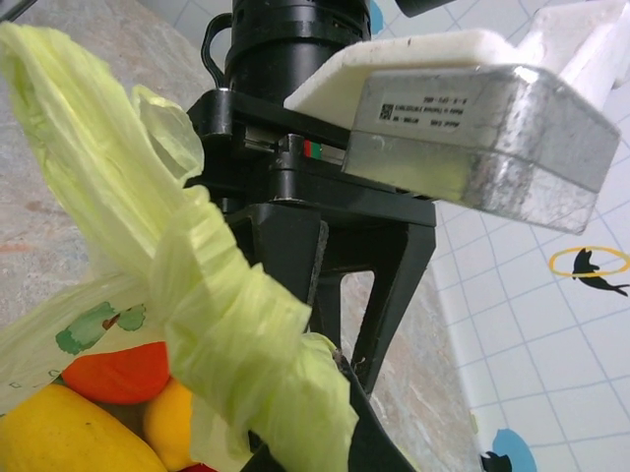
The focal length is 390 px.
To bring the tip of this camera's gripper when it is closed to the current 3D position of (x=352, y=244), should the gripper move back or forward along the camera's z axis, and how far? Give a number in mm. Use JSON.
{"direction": "forward", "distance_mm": 56}

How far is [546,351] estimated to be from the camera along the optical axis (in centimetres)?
57.6

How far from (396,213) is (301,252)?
4.0 cm

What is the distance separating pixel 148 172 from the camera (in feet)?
0.232

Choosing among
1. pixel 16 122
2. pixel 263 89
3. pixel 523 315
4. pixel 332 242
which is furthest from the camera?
pixel 523 315

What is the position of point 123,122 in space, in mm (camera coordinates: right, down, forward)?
(-35, -20, 68)

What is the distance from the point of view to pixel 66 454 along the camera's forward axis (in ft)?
0.698

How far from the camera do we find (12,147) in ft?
1.045

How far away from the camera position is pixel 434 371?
0.582 metres

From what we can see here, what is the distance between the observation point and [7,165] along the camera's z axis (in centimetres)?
30.8

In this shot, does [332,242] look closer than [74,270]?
Yes

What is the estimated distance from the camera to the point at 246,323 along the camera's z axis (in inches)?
2.51

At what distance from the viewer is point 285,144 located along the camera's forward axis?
0.352 feet

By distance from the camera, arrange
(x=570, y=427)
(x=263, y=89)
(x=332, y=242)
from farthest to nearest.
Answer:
(x=570, y=427)
(x=332, y=242)
(x=263, y=89)

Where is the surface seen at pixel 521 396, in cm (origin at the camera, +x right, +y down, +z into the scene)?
(30.7, 24.3, 57.8)

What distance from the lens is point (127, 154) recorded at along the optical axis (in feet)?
0.230

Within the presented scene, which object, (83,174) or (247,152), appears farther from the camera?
(247,152)

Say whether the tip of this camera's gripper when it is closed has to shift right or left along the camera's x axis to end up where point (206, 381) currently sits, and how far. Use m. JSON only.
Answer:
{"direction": "left", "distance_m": 0.021}

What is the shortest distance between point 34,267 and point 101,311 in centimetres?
24.1

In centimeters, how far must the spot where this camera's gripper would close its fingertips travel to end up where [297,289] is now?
2.4

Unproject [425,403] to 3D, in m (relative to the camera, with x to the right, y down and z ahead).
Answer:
(0.146, 0.229, 0.524)

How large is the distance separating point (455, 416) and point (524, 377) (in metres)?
0.128

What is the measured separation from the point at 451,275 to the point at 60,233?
2.157 ft

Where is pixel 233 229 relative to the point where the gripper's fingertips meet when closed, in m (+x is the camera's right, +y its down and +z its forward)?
(-0.025, -0.037, 0.009)

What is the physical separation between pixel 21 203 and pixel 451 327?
0.664 metres

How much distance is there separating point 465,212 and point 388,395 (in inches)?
18.05

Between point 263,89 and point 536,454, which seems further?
point 536,454
